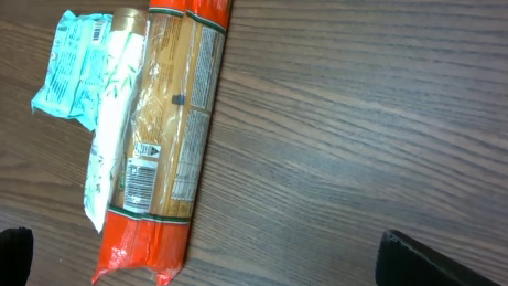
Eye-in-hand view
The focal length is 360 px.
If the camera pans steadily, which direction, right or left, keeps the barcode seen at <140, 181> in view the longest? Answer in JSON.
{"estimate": "left"}
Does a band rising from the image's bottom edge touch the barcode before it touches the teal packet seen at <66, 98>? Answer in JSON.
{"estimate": "yes"}
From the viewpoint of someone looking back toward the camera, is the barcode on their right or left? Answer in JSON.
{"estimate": "right"}
